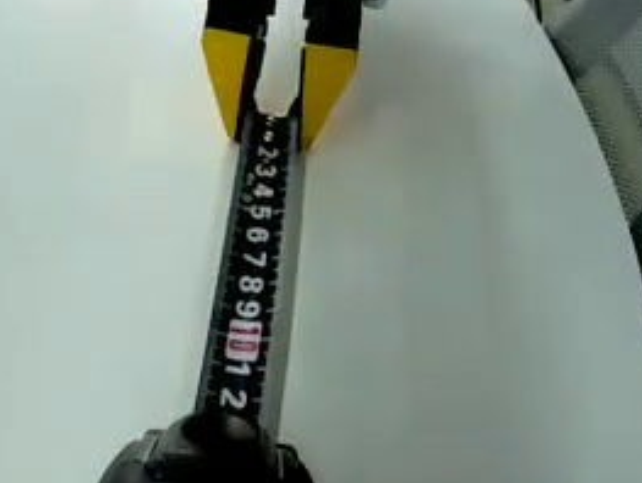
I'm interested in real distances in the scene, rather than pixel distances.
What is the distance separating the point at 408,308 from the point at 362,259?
0.086ft

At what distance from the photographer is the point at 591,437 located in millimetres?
178

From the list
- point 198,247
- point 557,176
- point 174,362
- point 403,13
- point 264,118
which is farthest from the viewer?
point 403,13

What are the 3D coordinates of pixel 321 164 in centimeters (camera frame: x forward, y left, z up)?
(22.9, -0.1, 3.4)

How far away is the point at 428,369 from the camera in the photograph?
182 millimetres

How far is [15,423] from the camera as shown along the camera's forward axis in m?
0.14

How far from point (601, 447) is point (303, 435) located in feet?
0.41

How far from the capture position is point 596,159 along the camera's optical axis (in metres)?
0.27

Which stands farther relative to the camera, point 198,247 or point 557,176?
point 557,176

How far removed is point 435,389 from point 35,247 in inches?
6.37

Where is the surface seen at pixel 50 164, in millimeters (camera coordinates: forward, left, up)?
(207, 118, 37)

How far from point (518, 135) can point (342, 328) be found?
0.16m

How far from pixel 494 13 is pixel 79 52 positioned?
0.29 meters

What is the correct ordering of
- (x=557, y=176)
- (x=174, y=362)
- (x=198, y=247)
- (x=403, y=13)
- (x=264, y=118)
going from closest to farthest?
(x=174, y=362) < (x=198, y=247) < (x=264, y=118) < (x=557, y=176) < (x=403, y=13)

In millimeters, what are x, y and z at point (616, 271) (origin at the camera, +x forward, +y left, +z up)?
(228, -148, -11)

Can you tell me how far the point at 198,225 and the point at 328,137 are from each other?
77 millimetres

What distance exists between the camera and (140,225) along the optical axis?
0.643 feet

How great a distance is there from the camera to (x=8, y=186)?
0.647 feet

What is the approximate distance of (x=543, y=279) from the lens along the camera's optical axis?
216mm

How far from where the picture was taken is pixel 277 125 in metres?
0.22

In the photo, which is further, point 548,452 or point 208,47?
point 208,47

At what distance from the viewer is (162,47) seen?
10.43 inches

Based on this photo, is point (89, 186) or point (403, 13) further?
point (403, 13)
